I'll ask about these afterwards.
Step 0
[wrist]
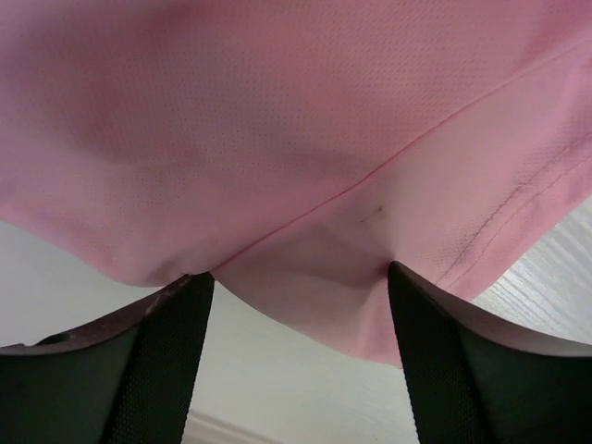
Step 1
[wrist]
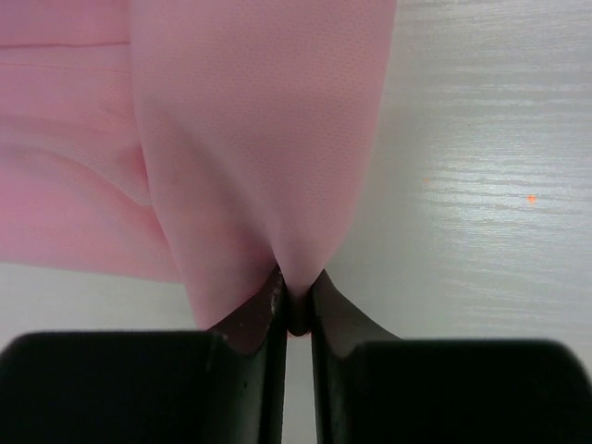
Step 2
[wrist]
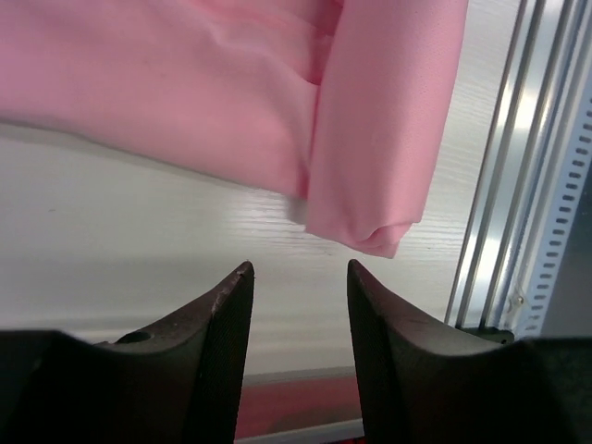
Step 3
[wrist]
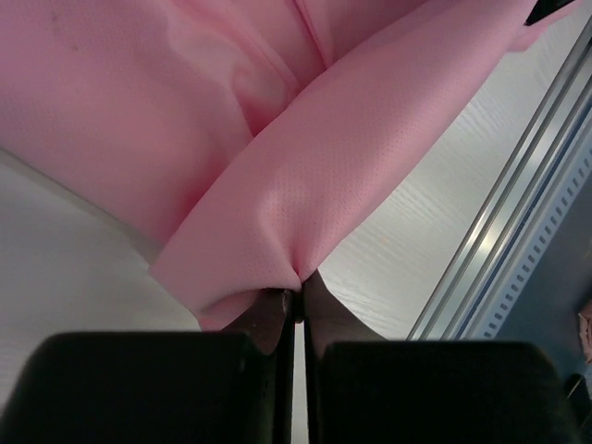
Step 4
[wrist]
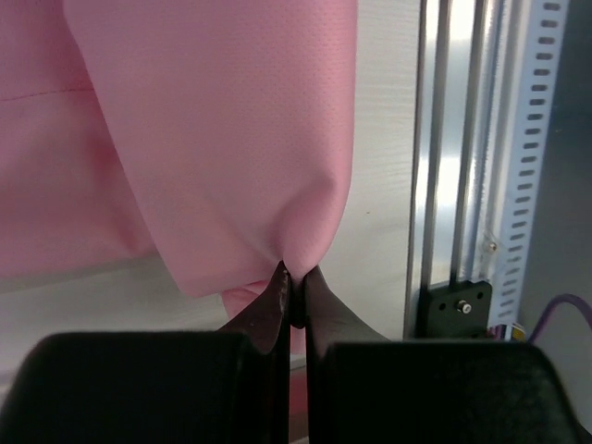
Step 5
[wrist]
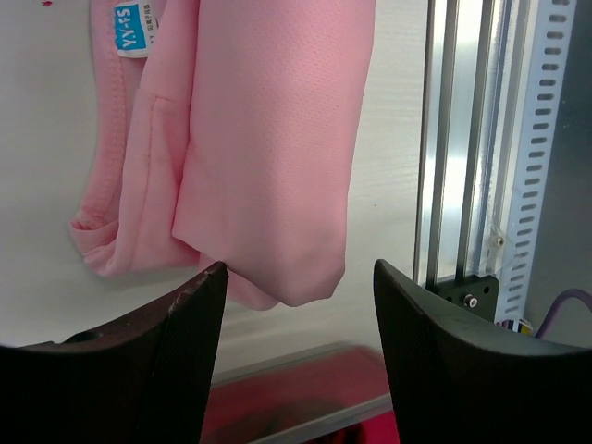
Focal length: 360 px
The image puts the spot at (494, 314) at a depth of 315 millimeters.
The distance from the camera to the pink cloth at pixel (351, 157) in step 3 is 122 millimeters.
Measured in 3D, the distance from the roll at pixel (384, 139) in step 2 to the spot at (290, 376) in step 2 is 186 millimeters.
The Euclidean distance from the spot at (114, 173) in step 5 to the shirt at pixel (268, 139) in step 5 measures 101 millimeters.
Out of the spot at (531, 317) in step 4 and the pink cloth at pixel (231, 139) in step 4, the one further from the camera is the spot at (531, 317) in step 4.
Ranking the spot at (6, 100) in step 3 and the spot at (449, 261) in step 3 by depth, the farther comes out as the spot at (449, 261) in step 3.
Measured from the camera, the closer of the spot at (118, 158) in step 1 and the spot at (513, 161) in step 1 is the spot at (513, 161) in step 1.
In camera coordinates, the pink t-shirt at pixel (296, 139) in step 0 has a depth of 121 millimeters.
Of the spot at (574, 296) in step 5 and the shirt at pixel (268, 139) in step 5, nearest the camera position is the shirt at pixel (268, 139) in step 5.
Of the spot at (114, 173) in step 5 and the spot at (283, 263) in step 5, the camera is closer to the spot at (283, 263) in step 5.
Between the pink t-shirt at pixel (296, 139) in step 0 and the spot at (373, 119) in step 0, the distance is 26 millimeters.
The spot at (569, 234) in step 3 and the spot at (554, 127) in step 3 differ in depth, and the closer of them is the spot at (554, 127) in step 3.
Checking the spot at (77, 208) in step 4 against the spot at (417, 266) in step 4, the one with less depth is the spot at (77, 208) in step 4.
